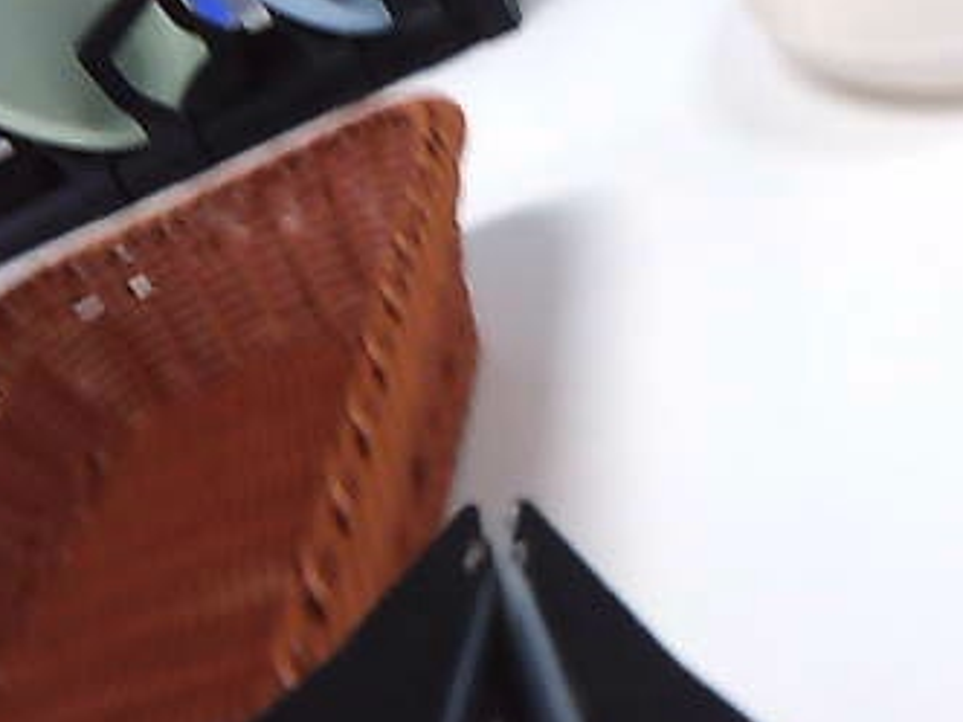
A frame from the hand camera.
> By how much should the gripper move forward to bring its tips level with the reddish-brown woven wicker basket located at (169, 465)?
About 25.0 cm
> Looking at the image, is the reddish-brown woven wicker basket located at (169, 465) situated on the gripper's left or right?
Left
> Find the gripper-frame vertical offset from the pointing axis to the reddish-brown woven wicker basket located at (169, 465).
Down by 13.0 cm
